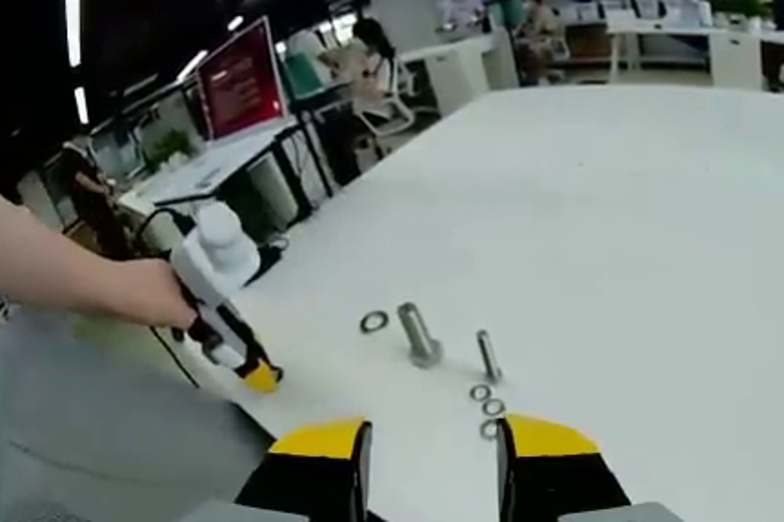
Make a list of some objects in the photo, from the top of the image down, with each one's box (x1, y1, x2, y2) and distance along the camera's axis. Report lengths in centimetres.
red screen monitor: [196, 18, 284, 140], 76.9 cm
white desk: [398, 33, 517, 116], 330.9 cm
white office chair: [353, 58, 417, 156], 265.2 cm
white desk: [118, 116, 313, 224], 71.1 cm
green potted plant: [144, 129, 193, 171], 300.4 cm
small metal bolt: [398, 302, 442, 369], 35.4 cm
metal washer: [360, 309, 389, 335], 43.8 cm
small metal bolt: [477, 329, 502, 384], 31.8 cm

